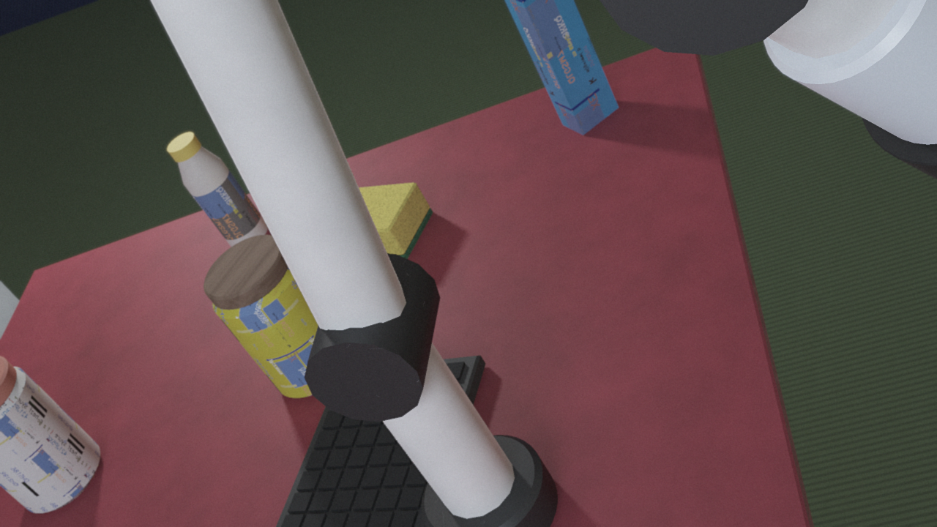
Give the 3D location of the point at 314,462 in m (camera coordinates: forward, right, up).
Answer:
(0.831, -0.116, -0.150)

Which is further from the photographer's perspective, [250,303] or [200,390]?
[200,390]

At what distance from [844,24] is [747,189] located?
1.828 meters

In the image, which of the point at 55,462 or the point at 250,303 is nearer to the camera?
the point at 250,303

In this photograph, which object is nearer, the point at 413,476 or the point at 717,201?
the point at 413,476

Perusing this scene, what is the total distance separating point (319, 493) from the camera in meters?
0.805

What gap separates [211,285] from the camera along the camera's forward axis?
2.839 feet

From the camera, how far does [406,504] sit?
761 mm

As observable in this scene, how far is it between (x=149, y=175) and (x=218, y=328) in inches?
94.56

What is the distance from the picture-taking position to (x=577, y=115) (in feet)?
3.313

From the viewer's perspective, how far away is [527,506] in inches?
27.33

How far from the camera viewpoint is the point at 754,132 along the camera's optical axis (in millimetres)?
2248

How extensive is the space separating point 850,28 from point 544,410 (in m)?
0.480

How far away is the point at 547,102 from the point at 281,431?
422 millimetres

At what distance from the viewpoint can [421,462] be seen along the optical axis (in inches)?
26.52

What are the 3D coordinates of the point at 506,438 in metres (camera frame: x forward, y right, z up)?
(0.740, 0.025, -0.118)

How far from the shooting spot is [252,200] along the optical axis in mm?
1202
